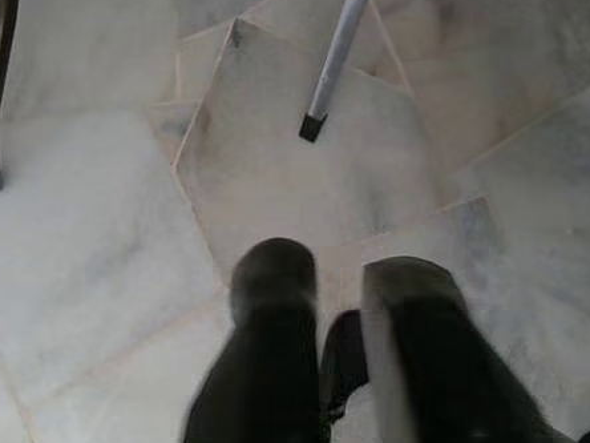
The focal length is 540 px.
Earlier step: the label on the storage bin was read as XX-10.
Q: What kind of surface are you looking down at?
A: I'm looking down at a floor of irregular, pale, marble-like stone pieces.
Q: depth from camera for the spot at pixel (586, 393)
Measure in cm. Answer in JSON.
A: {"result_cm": 62.9}
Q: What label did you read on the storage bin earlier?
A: The label on the storage bin was XX-10.
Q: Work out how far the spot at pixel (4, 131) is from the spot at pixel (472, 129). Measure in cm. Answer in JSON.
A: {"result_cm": 57.8}
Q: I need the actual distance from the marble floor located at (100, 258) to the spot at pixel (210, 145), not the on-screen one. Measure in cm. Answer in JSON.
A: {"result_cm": 19.2}
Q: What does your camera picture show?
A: It shows a pale stone floor with a black-tipped metal rod at the top and two blurry dark shapes reaching in from the bottom.
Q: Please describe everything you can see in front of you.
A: I see a pale floor made of irregularly shaped stone pieces fitted together, with lighter lines between them. Two blurry, dark, rounded shapes reach in from the bottom edge, probably parts of my gripper, with another dark object between them. A grey metal rod with a black tip comes down from the top edge.
